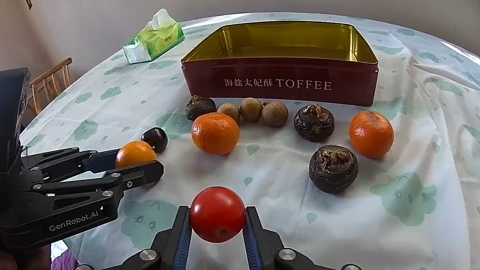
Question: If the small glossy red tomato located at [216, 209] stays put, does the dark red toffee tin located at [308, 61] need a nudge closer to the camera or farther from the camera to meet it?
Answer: closer

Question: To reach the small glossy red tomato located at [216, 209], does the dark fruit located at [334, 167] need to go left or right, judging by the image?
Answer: left

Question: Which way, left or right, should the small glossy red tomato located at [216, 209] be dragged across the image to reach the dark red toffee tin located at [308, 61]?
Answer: right

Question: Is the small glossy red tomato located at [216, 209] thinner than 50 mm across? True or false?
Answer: true

